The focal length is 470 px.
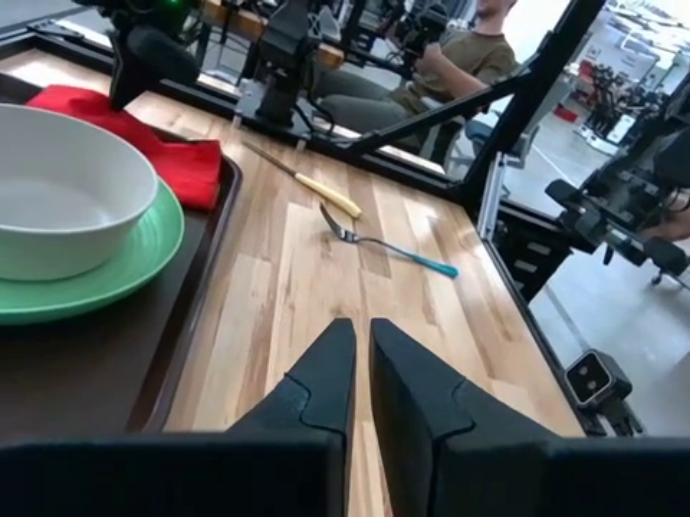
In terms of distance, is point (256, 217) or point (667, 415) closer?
point (256, 217)

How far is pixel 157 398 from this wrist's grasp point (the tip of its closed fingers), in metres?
0.215

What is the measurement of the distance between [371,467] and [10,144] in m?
0.375

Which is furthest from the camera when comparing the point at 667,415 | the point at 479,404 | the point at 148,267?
the point at 667,415

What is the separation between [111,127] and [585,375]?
0.564m

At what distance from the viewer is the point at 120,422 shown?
271 mm

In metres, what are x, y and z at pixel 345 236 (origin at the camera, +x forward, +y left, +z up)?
(0.576, 0.000, 0.027)

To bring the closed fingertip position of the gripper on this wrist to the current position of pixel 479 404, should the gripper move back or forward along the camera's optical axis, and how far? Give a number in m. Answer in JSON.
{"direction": "back", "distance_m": 0.043}

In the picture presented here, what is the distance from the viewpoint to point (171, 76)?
0.434 meters

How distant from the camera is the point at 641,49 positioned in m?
4.501

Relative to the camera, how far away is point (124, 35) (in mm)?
459

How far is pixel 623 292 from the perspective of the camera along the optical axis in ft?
11.031

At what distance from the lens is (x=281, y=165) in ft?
2.193

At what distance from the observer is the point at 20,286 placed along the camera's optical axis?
306 millimetres

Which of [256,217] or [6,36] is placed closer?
[256,217]

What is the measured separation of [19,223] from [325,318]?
266 mm

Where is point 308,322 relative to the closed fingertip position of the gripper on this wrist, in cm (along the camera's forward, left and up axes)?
(31.1, 3.9, -3.8)

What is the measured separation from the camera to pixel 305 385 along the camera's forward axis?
2.83 inches

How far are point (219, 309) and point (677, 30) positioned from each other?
5409 millimetres

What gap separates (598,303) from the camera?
3027mm

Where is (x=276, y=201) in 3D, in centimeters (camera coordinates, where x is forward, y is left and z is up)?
(58.4, 8.6, 7.1)

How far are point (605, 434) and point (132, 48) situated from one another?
0.570 metres

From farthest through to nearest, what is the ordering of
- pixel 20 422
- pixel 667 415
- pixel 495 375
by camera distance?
pixel 667 415 > pixel 495 375 > pixel 20 422

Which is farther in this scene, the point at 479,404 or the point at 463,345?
the point at 463,345

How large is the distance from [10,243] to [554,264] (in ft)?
2.855

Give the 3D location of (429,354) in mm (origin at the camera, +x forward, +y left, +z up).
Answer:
(87, -16, -18)

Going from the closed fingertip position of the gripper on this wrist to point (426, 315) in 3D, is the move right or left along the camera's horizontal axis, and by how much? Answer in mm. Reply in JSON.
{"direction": "right", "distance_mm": 82}
